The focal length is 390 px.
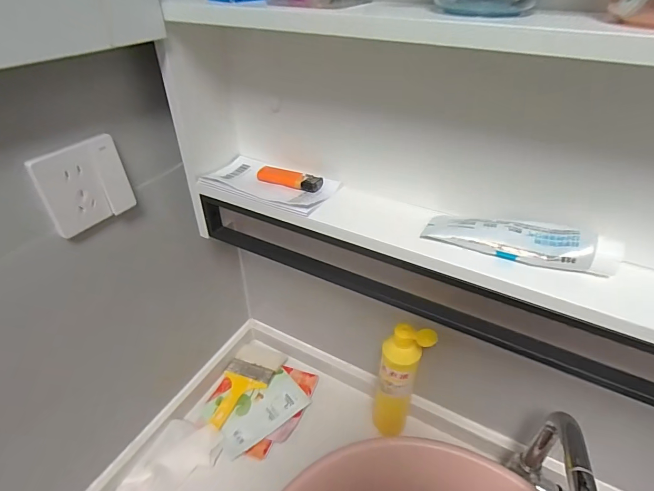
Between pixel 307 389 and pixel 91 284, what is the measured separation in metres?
0.395

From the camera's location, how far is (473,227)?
1.254ft

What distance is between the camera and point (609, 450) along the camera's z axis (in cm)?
70.8

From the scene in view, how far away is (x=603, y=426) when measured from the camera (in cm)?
72.0

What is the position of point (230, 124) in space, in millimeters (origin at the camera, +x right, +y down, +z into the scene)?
(-126, -158, 514)

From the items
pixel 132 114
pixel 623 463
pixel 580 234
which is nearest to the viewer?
pixel 580 234

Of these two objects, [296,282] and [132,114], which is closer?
[132,114]

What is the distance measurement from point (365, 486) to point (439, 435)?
0.488 ft

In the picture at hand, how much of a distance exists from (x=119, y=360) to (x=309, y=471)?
33.7cm

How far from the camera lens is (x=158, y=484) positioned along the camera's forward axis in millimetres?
584

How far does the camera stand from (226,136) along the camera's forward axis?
20.32 inches

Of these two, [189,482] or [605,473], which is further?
[605,473]

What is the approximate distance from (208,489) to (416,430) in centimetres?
33.6

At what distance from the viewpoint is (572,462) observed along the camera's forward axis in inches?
15.38

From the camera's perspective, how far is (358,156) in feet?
1.827

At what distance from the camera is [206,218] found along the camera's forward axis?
526 mm

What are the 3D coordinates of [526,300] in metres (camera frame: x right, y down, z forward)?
(0.178, 0.049, 0.350)

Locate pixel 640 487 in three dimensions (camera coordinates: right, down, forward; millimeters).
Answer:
(538, 415, 674)

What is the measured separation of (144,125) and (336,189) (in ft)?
0.797

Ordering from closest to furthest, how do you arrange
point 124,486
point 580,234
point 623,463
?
point 580,234 → point 124,486 → point 623,463

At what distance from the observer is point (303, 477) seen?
51.8 cm

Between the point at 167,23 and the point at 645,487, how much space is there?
984mm

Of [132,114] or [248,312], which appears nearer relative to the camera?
[132,114]
